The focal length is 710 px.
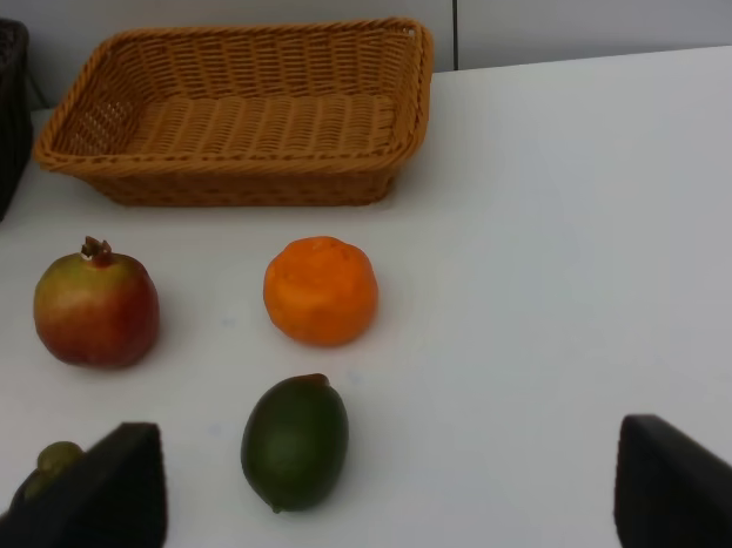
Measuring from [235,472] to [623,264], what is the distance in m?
0.289

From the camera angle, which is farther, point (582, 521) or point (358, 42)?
point (358, 42)

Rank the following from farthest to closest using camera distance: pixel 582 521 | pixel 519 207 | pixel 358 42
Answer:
1. pixel 358 42
2. pixel 519 207
3. pixel 582 521

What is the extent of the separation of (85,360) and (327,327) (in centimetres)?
15.1

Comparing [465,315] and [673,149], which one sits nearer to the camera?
[465,315]

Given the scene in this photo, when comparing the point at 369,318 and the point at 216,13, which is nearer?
the point at 369,318

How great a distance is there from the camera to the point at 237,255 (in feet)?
1.755

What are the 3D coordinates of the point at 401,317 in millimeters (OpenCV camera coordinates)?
(24, 29, 477)

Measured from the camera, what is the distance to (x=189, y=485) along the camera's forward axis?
411 millimetres

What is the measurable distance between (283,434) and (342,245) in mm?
141

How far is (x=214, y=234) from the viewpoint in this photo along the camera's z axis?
554 millimetres

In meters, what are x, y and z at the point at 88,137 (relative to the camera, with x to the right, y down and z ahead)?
(-0.230, -0.113, 0.594)

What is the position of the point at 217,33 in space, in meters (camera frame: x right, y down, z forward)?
(-0.131, -0.214, 0.634)

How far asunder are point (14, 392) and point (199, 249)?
0.523 feet

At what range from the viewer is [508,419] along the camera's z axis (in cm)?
41.7

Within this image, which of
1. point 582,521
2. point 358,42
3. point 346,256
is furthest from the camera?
point 358,42

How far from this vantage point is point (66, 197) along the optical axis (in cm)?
60.4

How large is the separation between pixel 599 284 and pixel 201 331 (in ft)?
0.894

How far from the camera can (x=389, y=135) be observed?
612 millimetres

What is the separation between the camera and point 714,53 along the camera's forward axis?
0.641m

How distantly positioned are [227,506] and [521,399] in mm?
181

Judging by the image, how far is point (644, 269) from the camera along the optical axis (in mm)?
482

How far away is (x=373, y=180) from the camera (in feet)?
1.709
